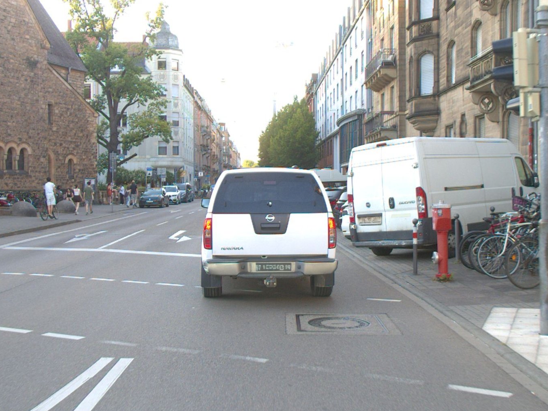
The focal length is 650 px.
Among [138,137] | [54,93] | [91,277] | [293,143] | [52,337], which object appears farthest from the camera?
[293,143]

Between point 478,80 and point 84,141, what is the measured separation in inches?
1370

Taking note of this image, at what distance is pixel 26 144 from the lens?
43.4 meters

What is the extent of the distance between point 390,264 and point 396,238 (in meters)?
0.76

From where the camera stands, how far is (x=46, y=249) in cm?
1689

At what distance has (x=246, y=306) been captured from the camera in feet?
27.7

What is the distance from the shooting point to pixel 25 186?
1707 inches

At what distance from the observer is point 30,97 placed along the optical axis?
43733 mm

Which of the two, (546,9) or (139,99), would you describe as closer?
(546,9)

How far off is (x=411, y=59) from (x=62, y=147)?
88.5 feet

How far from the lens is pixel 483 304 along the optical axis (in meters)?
8.32

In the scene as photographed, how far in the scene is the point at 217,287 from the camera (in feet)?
28.4

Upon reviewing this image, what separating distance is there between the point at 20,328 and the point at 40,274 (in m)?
4.69

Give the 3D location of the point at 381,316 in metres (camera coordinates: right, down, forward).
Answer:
(1.29, 1.26, 7.84)

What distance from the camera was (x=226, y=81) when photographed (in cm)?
5019

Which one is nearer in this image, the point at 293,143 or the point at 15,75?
the point at 15,75

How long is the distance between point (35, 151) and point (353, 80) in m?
31.0

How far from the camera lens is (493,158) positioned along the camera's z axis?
15.0 metres

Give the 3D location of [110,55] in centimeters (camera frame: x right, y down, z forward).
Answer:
(-1730, -1513, 6914)

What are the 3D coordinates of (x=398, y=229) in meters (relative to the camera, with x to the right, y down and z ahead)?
(2.59, 0.48, 13.68)

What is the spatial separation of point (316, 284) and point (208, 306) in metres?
1.78

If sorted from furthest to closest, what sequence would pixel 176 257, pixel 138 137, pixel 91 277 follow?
pixel 138 137
pixel 176 257
pixel 91 277

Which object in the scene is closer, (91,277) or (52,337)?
(52,337)
